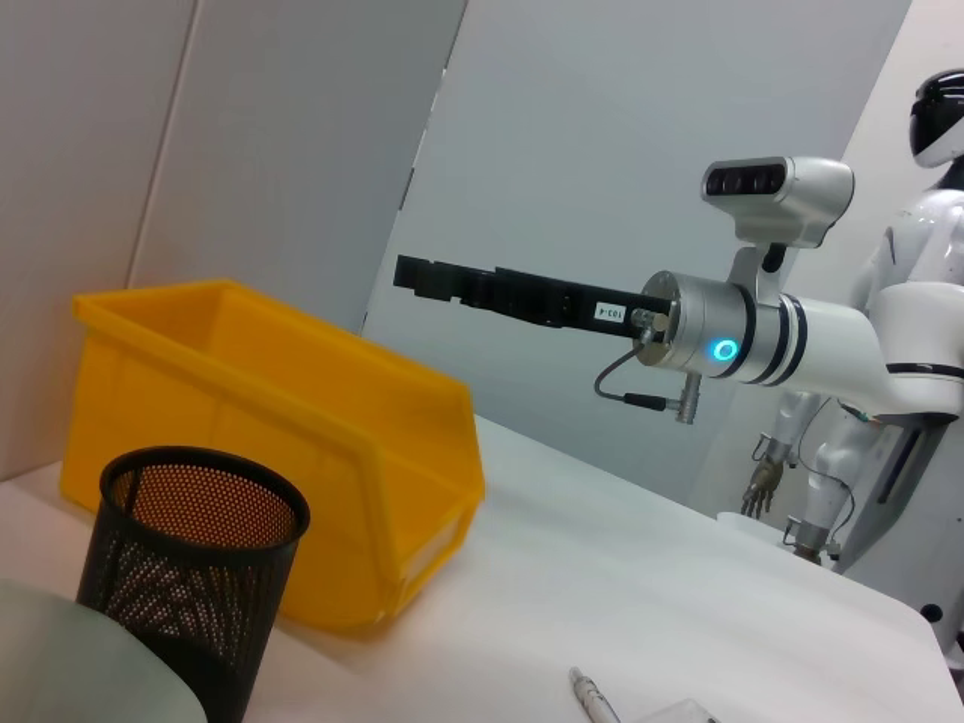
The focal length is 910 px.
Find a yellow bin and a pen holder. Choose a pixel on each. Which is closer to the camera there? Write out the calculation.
Yellow bin: pixel (288, 437), depth ≈ 45.9 cm
Pen holder: pixel (204, 565), depth ≈ 34.0 cm
Depths: 34.0 < 45.9
Closer: pen holder
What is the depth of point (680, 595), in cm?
68.1
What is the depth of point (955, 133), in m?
1.871
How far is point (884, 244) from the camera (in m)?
1.998
